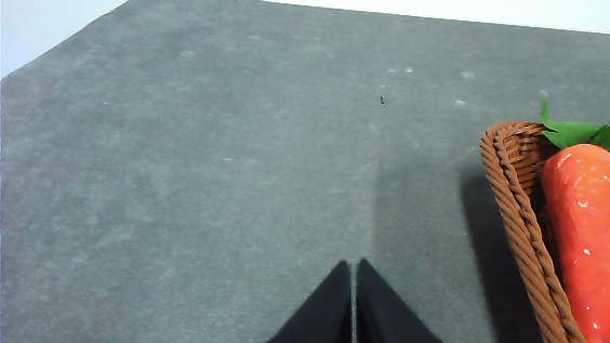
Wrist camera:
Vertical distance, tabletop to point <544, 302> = 6.1 centimeters
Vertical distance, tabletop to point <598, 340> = 3.6 centimeters
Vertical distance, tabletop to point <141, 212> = 0.0 centimeters
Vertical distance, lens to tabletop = 21.6 centimeters
